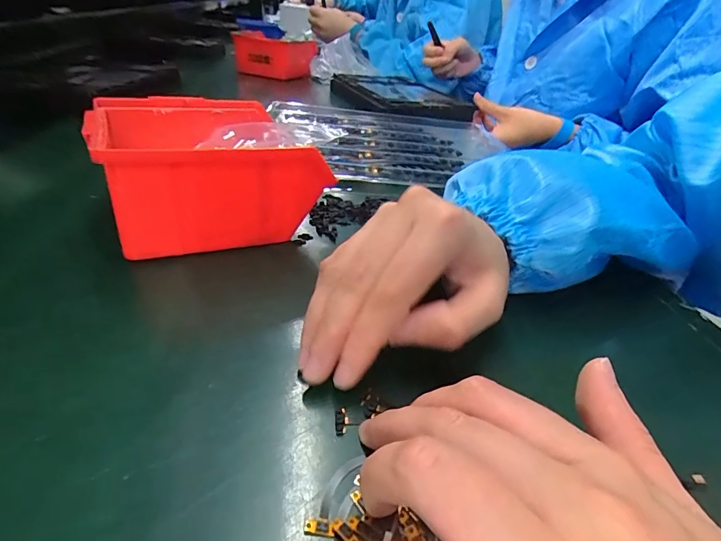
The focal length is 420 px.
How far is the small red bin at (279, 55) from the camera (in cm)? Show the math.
Edge pixels: (231, 37), (317, 52)
Actual size: about 16.6 cm
Size in pixels = sqrt((317 - 231)^2 + (52 - 37)^2) = 87 px
Distance from the camera = focal length * actual size / size in pixels = 420 * 16.6 / 87 = 80.1 cm
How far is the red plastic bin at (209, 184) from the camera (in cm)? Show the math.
Edge pixels: (106, 180), (336, 180)
Actual size: about 15.7 cm
Size in pixels = 336 - 106 = 230 px
Distance from the camera = focal length * actual size / size in pixels = 420 * 15.7 / 230 = 28.7 cm
